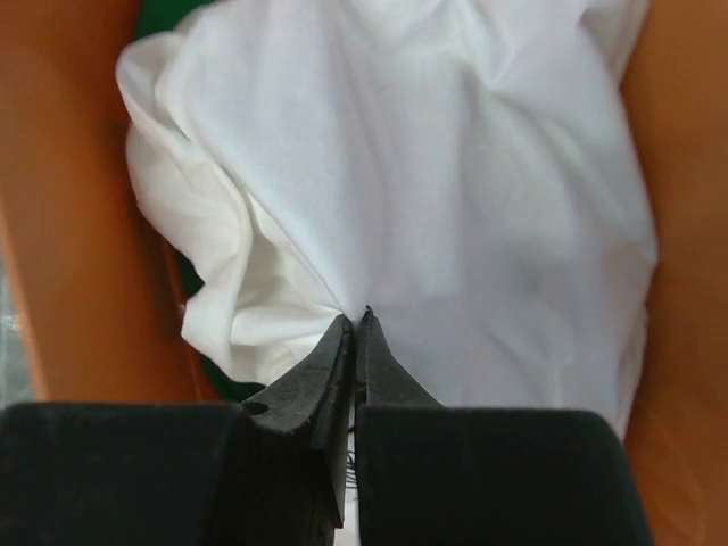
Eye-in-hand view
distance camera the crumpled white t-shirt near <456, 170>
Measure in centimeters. About 19.4 centimeters from the camera.
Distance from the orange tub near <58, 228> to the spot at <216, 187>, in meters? I get 0.063 meters.
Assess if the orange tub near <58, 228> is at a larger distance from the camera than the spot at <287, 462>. Yes.
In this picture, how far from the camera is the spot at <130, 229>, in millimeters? It's 213 millimeters away.
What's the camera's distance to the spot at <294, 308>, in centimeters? 18.0 centimeters from the camera.
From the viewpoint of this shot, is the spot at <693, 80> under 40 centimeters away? Yes.
